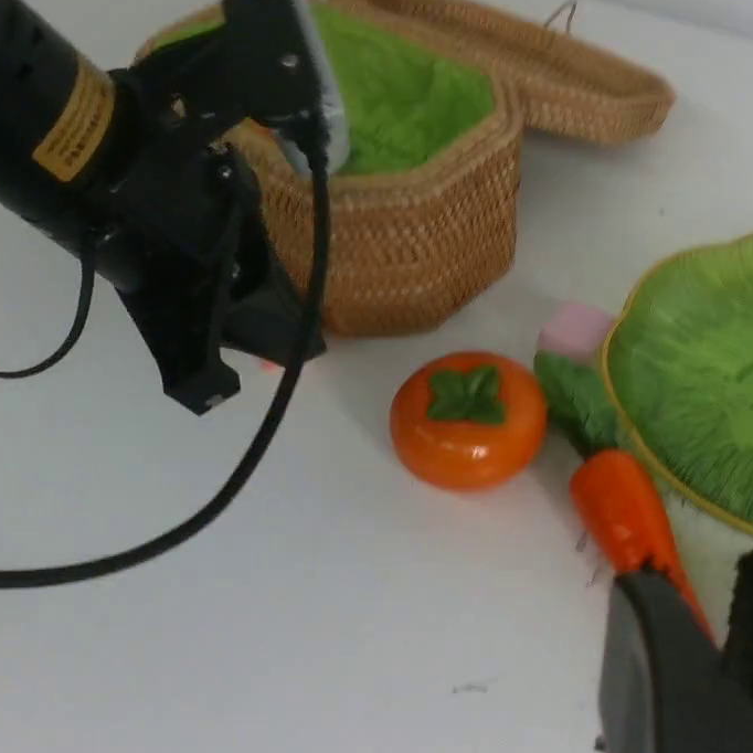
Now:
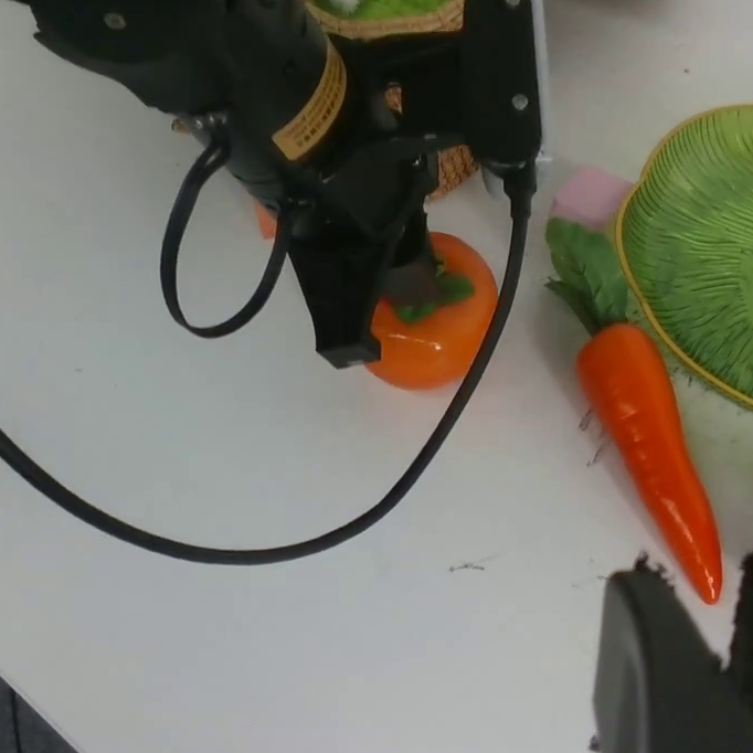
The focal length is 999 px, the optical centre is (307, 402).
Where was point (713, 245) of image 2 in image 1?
[698, 373]
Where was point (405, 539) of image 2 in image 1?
[408, 663]
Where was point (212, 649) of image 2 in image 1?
out of view
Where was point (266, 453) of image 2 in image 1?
[269, 578]
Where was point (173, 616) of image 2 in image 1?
[176, 745]
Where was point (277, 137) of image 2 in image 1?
moved
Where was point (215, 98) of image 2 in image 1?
moved
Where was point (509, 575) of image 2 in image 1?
[512, 700]
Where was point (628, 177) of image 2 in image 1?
[611, 311]
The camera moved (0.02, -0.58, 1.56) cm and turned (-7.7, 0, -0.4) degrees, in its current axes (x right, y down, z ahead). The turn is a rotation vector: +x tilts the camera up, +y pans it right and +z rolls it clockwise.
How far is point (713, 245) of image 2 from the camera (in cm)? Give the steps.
Match in image 1: (698, 373)
Lens distortion: small
Without the rotation = (698, 373) rotated by (7.7, 0, 0.4) degrees = (704, 240)
Parallax in x = 704 − 713 = -9 px, too small to triangulate
Depth ≈ 58.3 cm
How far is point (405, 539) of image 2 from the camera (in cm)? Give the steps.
Match in image 1: (408, 663)
Lens distortion: small
Without the rotation = (408, 663) rotated by (7.7, 0, 0.4) degrees = (404, 524)
Parallax in y = 524 − 539 = -15 px
Pixels from centre = 524 − 402 = 122 px
Depth = (focal length × move down − pixels from centre × move ahead) / parallax = (999 × (-0.58) − 122 × 1.56) / (-15) = (-579.42 − 190.32) / (-15) = -769.74 / (-15) = 51.3 cm
